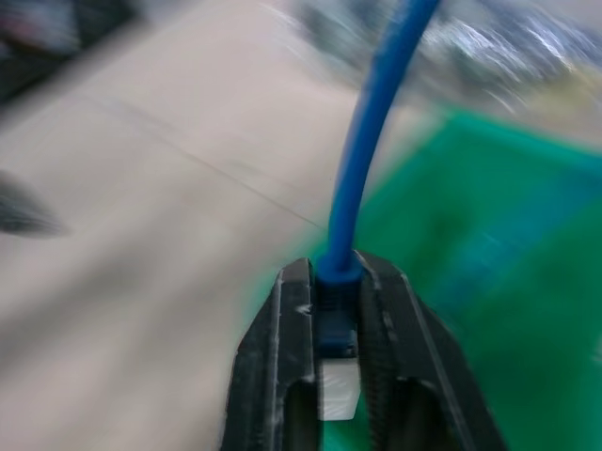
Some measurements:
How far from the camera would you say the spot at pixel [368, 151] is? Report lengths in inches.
2.8 inches
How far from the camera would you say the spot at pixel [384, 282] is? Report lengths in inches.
3.0 inches
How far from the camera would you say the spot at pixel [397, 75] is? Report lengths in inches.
2.6 inches
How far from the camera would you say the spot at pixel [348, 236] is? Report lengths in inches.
3.1 inches
